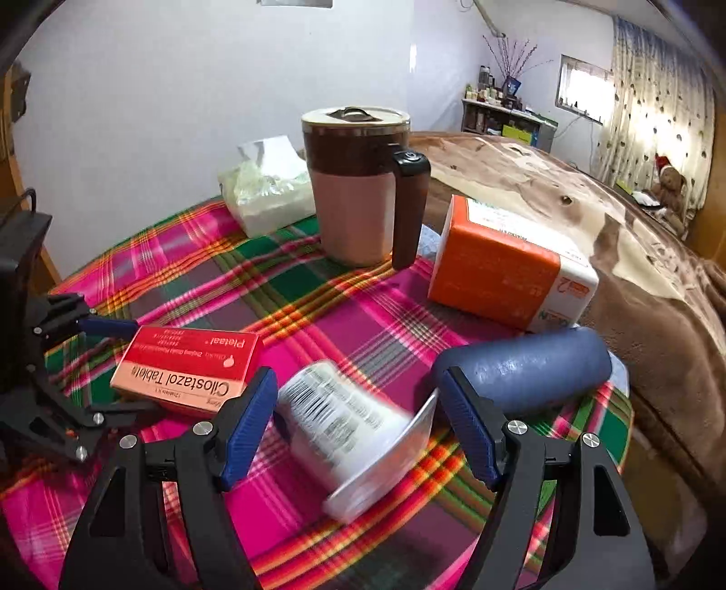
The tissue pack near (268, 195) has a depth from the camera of 28.2 cm.
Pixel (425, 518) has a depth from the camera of 11.4 cm.
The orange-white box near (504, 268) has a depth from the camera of 18.2 cm.
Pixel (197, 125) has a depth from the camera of 88.0 cm.
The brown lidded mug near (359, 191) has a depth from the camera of 19.7 cm.
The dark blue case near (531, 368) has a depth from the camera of 16.0 cm.
